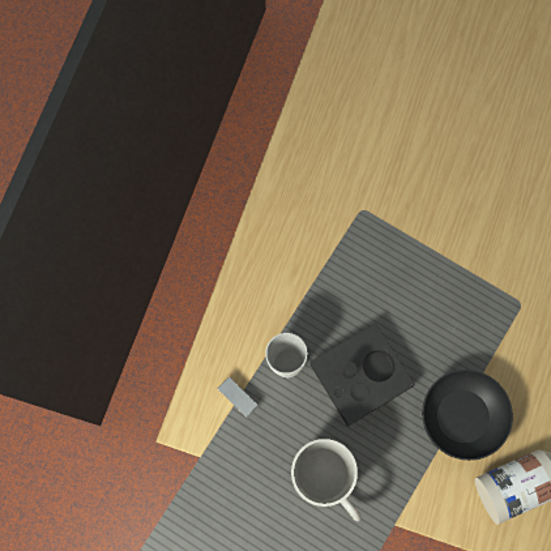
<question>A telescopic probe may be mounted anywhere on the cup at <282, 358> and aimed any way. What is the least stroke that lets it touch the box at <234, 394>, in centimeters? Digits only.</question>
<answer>4.9</answer>
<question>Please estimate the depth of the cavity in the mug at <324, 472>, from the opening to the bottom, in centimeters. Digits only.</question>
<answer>9.9</answer>
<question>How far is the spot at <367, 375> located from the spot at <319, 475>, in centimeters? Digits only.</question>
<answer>15.7</answer>
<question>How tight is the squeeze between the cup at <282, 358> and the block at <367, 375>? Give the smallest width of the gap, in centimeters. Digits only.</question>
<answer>0.8</answer>
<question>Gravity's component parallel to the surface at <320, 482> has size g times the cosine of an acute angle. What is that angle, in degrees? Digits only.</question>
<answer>90</answer>
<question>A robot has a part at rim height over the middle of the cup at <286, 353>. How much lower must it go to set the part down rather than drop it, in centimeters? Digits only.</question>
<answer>8.4</answer>
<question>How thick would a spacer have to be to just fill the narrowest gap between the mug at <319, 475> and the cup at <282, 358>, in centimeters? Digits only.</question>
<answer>9.4</answer>
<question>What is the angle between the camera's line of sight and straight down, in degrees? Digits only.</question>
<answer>15</answer>
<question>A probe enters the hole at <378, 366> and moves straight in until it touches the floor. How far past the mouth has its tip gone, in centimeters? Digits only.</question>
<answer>1.9</answer>
